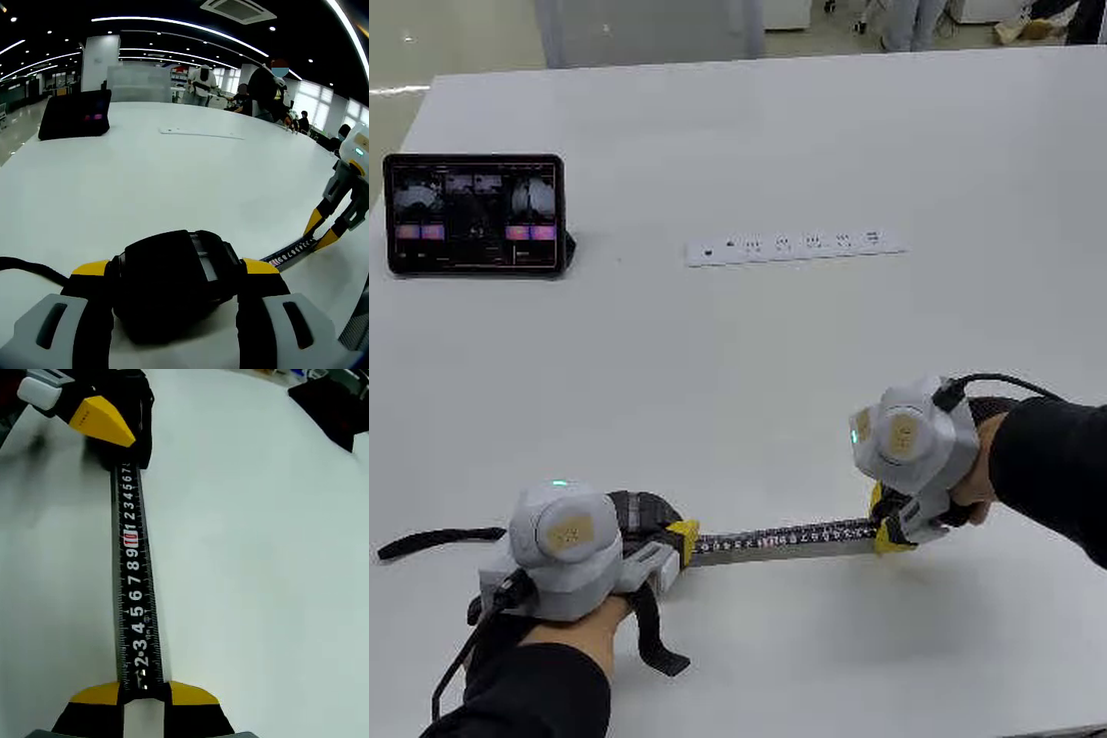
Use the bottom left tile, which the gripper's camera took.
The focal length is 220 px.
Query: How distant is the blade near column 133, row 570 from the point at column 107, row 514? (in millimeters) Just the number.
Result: 64
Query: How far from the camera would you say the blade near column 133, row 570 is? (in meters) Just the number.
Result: 0.125
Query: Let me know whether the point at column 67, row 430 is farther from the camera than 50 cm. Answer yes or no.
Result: no
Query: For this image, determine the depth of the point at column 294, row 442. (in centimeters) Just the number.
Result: 26.2
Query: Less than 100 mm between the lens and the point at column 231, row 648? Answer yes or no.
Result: no
